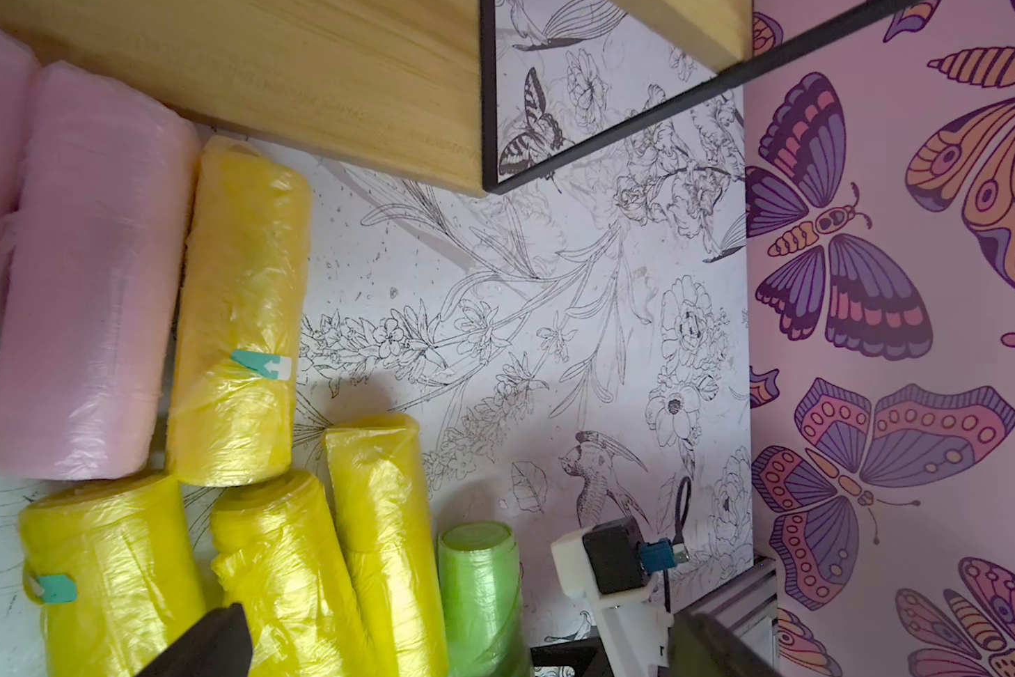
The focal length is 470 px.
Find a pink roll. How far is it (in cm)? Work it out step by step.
Location: (92, 242)
Opposite edges: (54, 478), (119, 83)
Span in the image = sqrt((119 - 54)^2 + (478 - 83)^2) = 400 px
Physical span ≈ 13.8 cm
Distance from the camera = focal length * physical span / span in the image = 470 * 13.8 / 400 = 16.2 cm
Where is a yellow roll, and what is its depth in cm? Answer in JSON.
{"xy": [246, 265], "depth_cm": 20.0}
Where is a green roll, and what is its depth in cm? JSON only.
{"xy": [478, 547], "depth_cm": 28.3}
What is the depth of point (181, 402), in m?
0.20
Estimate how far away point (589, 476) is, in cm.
40.1
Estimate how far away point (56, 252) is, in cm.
16.8
